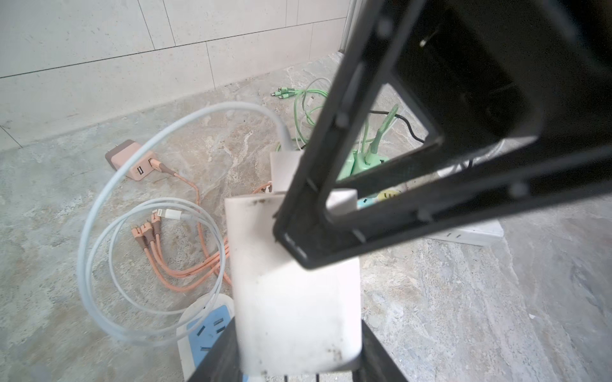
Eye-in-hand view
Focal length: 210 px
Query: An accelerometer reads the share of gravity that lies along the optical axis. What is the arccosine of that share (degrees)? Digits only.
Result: 42
